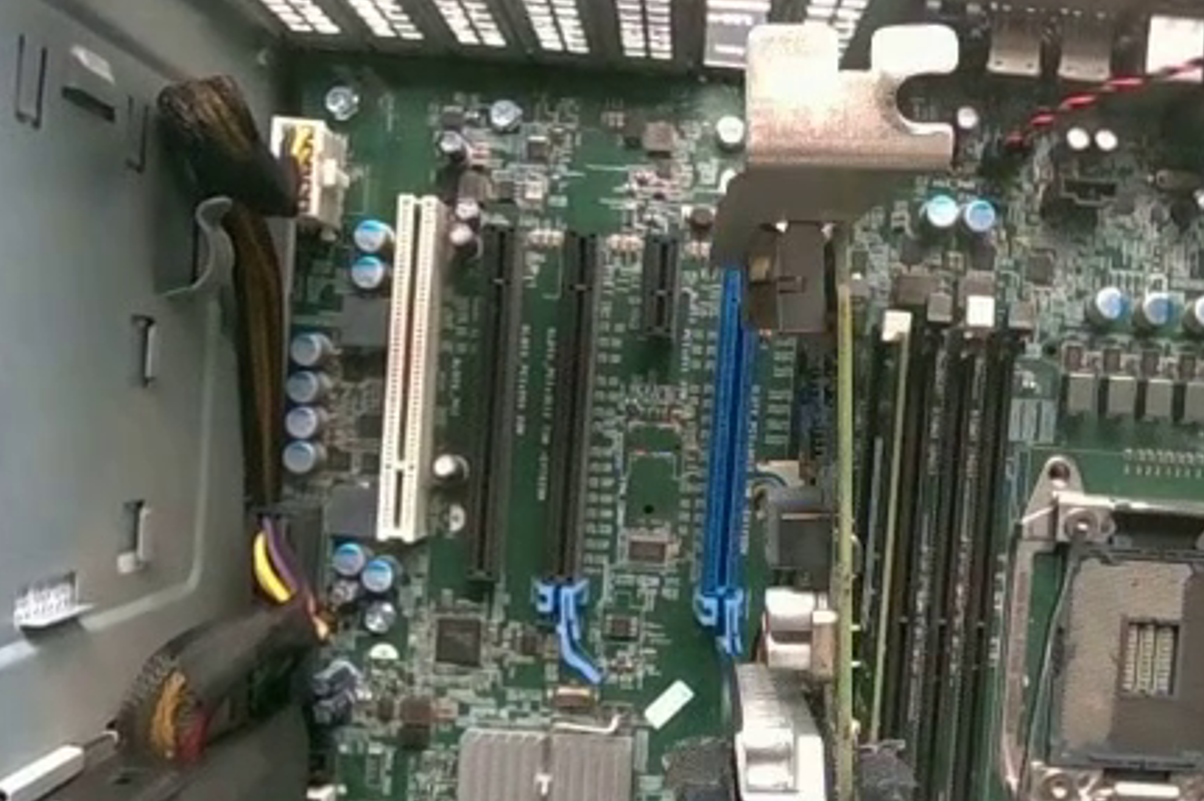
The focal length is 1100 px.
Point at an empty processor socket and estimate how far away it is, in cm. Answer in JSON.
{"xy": [1155, 648], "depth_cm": 29.2}
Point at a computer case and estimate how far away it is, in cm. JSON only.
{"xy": [4, 319], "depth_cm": 17.9}
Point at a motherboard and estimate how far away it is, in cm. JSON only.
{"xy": [588, 487], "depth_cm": 28.6}
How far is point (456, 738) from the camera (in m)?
0.29
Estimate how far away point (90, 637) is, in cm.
21.1
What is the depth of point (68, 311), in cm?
19.7
